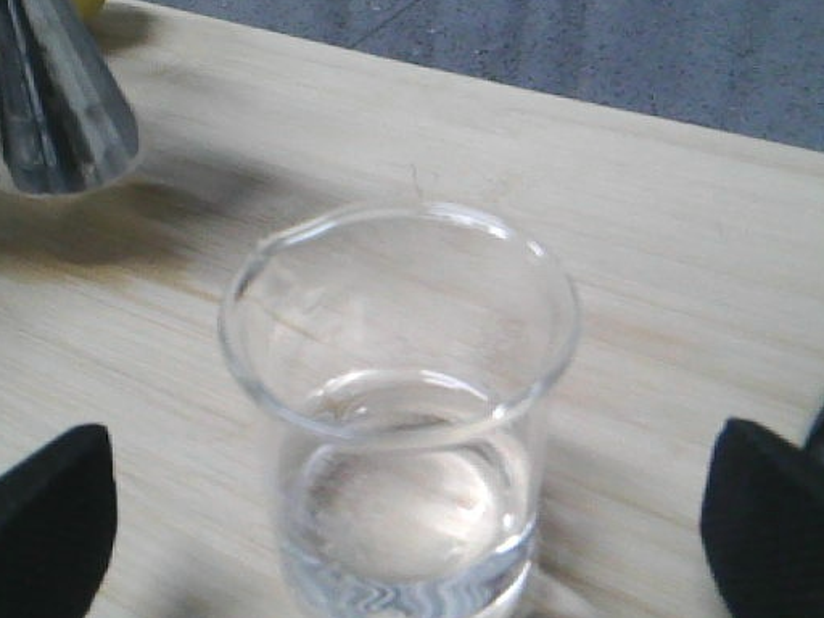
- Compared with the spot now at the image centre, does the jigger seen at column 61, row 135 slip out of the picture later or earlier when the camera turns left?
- later
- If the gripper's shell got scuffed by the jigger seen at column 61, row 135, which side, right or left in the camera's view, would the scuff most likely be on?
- left
